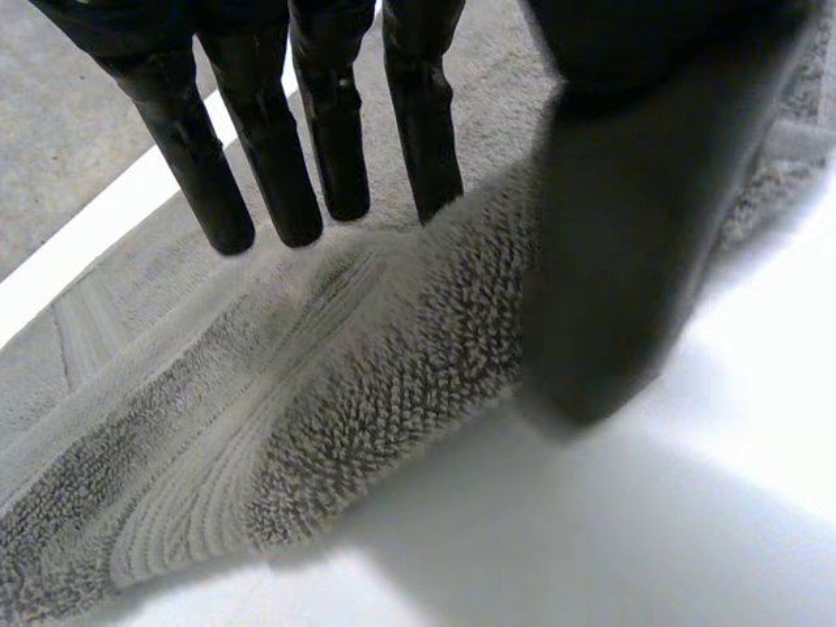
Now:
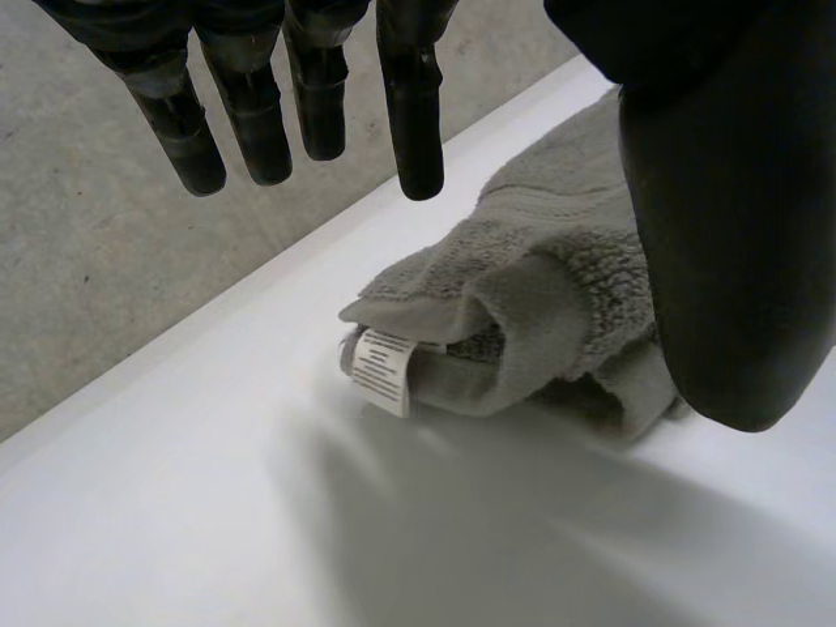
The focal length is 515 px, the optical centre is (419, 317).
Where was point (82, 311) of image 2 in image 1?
out of view
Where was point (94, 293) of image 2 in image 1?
out of view
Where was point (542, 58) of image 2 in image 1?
out of view
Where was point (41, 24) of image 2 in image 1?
out of view
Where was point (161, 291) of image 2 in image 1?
[63, 162]
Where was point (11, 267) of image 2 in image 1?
out of view
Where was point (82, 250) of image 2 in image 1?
out of view
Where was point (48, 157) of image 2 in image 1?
out of view
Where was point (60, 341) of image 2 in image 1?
out of view
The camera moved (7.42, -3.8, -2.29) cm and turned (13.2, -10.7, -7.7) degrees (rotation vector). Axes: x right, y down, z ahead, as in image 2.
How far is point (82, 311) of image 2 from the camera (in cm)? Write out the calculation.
Same point in image 1: out of view, so can't triangulate
Depth by eye ~ 58.9 cm
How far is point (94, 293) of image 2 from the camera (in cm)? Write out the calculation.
Same point in image 1: out of view, so can't triangulate
Depth by eye ~ 59.3 cm
